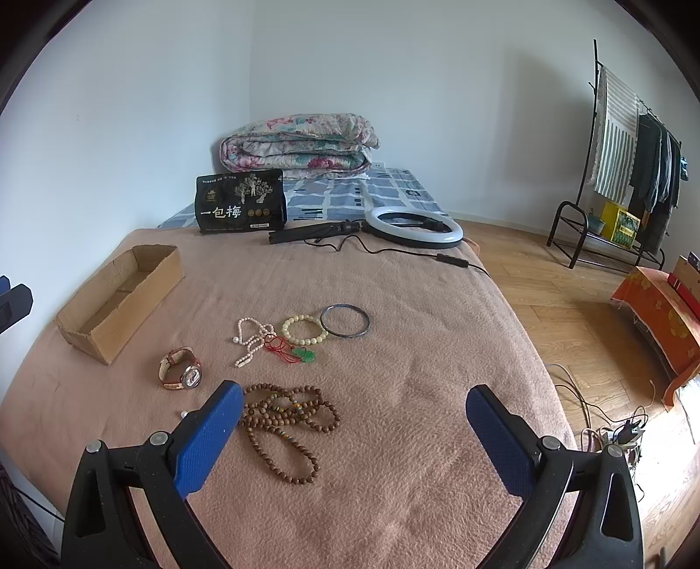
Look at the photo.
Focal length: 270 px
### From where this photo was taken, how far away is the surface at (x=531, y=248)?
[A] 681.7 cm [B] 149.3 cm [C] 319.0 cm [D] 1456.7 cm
[B] 149.3 cm

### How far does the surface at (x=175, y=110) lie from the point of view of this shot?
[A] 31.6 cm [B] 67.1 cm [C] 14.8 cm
[B] 67.1 cm

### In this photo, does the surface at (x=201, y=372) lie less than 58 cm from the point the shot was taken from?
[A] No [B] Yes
[B] Yes

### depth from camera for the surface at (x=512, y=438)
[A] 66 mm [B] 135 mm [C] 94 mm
[A] 66 mm

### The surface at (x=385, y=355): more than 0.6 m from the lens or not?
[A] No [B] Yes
[A] No

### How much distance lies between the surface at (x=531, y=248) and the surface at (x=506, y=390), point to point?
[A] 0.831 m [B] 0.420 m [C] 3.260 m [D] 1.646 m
[D] 1.646 m

